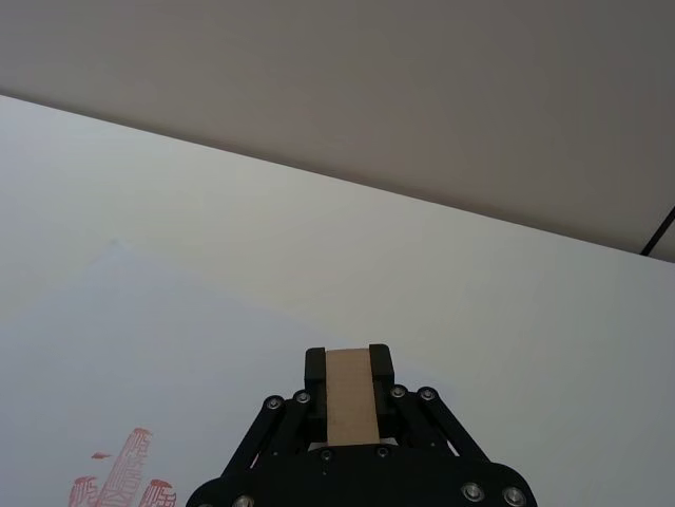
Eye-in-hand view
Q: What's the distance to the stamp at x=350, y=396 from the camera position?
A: Depth: 0.147 meters.
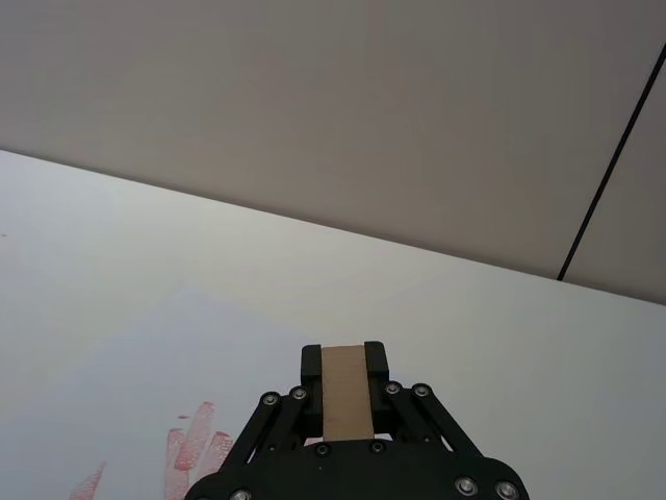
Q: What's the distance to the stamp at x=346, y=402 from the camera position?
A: Depth: 0.144 meters.
